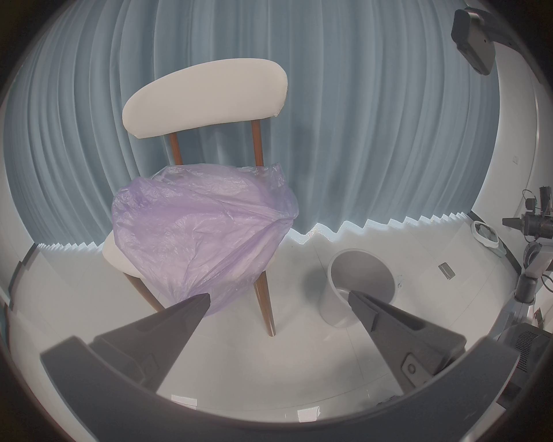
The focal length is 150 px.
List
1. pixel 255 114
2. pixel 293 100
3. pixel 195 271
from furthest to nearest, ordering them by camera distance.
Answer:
pixel 293 100
pixel 255 114
pixel 195 271

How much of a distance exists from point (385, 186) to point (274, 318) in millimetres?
953

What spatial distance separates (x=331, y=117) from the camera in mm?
538

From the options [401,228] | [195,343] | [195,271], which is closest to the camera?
[195,271]

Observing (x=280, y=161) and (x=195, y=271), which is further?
(x=280, y=161)

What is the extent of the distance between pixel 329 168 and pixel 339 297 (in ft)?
1.999

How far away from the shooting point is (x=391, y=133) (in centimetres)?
53.8

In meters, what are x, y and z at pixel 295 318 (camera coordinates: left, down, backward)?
(-0.079, 0.381, -0.521)

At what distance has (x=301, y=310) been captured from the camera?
0.545 metres

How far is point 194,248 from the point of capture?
0.657ft

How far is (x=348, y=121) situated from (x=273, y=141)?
0.348 meters

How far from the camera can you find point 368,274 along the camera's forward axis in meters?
0.480

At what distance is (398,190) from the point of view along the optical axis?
75.7cm

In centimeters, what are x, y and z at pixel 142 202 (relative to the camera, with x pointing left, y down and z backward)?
(22.8, -3.2, -20.1)

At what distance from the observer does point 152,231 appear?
7.55 inches

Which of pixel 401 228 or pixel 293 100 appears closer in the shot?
pixel 293 100

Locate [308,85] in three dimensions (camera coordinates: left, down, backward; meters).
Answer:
(-0.121, -0.502, -0.426)

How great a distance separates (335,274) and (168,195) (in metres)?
0.582

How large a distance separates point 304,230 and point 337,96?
0.699 m

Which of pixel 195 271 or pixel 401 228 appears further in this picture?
pixel 401 228

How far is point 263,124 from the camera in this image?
50.0cm

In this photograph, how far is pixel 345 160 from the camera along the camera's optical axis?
0.642 meters

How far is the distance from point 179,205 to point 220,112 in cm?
31.6
